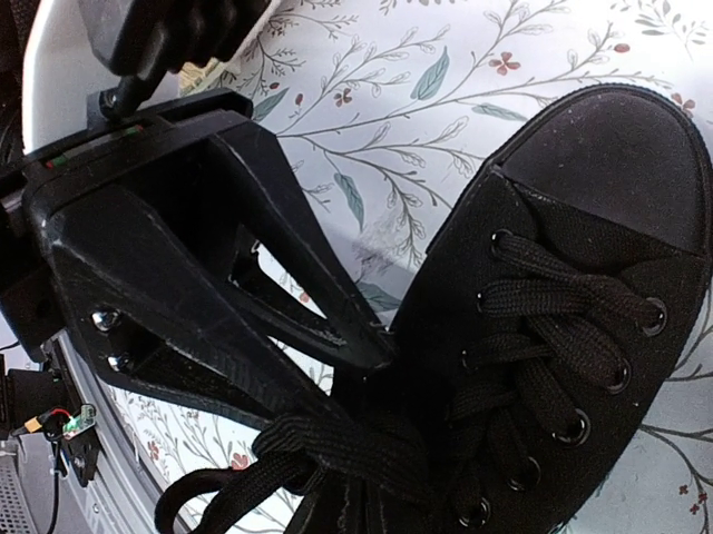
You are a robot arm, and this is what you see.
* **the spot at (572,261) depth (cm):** 8.7
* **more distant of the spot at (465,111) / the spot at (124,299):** spot at (465,111)
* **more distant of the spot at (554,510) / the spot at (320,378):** spot at (320,378)
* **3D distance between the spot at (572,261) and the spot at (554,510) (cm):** 6.3
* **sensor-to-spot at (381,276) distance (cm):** 15.9
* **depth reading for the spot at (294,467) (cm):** 7.3
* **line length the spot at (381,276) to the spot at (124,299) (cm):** 10.9
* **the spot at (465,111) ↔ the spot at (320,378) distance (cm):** 13.6
